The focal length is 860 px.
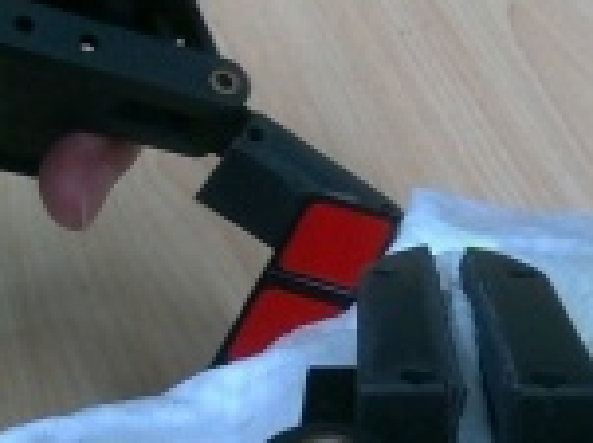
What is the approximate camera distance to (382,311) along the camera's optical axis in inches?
3.57

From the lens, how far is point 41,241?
26.6 centimetres

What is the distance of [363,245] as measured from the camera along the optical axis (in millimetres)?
144

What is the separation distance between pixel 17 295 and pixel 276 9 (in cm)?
14.3

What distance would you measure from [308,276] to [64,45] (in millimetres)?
53

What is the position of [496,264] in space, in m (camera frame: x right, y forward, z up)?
(0.025, 0.104, -0.005)

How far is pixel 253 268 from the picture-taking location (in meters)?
0.245

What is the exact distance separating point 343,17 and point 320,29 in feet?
0.033

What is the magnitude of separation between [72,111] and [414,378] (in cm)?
9.5

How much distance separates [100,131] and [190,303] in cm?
9.3

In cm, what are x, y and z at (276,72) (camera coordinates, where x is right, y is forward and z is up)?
(-0.6, 30.0, 5.1)

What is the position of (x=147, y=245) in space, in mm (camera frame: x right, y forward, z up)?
(-44, 258, -7)

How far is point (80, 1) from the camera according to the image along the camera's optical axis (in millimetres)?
154

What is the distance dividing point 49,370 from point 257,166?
0.115 m

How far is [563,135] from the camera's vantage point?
0.260 metres

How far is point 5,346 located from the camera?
9.53 inches

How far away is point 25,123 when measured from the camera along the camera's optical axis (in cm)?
15.5

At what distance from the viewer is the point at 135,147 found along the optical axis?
0.164 meters
